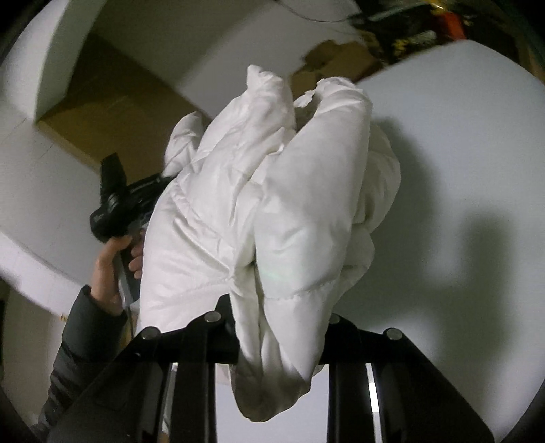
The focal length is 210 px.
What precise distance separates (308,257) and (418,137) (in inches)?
10.49

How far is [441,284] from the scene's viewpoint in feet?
0.441

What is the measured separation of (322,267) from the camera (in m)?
0.066

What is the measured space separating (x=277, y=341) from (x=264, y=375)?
15 millimetres

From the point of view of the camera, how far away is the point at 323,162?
73mm

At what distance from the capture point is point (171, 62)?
120.4 cm

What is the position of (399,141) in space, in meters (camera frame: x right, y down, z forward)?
(0.176, -0.113, 0.232)

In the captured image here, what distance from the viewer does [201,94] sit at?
1.501 metres

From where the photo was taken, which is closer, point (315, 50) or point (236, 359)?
point (236, 359)

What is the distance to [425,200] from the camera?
0.588ft

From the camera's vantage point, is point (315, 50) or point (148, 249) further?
point (315, 50)

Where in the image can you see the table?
[460, 153]

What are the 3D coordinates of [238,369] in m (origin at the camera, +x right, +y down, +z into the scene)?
(-0.012, 0.054, 0.064)

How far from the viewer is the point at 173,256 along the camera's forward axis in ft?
0.450

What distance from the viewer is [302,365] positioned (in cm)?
6.2

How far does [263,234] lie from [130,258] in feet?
0.776

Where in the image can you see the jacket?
(273, 191)

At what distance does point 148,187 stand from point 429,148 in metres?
0.373
